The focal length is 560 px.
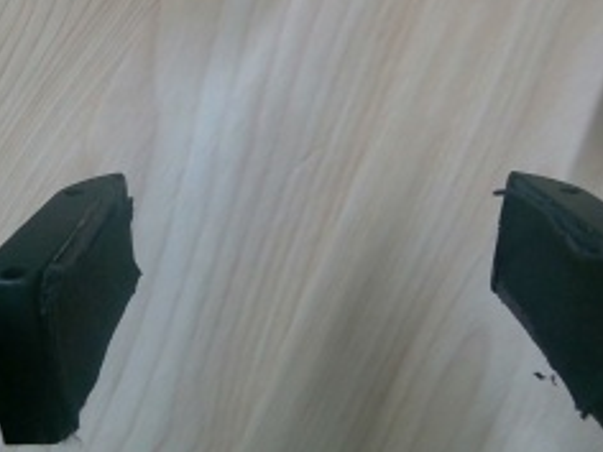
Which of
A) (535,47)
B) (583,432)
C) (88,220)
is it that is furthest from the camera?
(535,47)

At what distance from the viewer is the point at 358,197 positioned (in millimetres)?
159

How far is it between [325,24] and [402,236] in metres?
0.070

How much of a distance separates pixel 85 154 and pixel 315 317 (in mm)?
87

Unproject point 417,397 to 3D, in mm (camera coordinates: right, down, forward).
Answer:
(30, 45, 147)

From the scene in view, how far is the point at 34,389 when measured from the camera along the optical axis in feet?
0.234

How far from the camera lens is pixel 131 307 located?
15.8cm

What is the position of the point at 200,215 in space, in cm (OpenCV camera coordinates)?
(-3.0, -0.3, 16.2)

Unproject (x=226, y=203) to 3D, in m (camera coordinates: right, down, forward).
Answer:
(-0.022, -0.007, 0.162)

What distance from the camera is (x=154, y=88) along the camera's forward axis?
172mm

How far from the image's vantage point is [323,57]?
0.169m

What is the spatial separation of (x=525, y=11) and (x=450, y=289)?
0.283ft

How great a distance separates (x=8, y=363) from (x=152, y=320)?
0.284 feet

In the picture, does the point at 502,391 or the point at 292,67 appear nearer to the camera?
the point at 502,391

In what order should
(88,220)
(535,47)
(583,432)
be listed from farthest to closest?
(535,47) → (583,432) → (88,220)

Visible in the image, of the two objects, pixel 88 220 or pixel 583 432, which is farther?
pixel 583 432

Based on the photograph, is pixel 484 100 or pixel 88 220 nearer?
pixel 88 220

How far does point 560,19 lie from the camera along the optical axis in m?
0.165

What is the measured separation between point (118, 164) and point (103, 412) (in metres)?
0.072

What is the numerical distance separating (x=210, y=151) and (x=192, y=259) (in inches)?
1.29

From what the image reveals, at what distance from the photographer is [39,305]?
0.225 feet

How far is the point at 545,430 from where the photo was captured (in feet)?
0.470

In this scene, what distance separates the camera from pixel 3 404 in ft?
0.235
